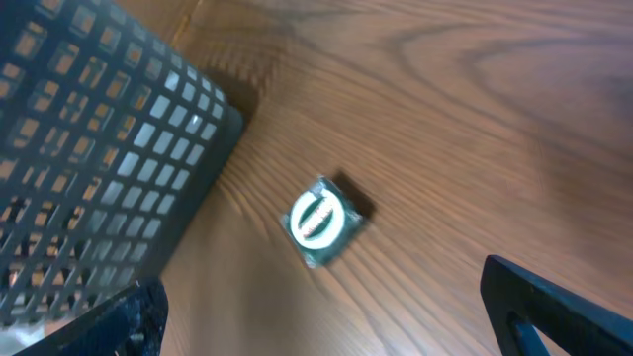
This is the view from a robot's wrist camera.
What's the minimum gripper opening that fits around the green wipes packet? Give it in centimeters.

6.4 centimetres

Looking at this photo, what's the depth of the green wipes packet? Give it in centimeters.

29.2 centimetres

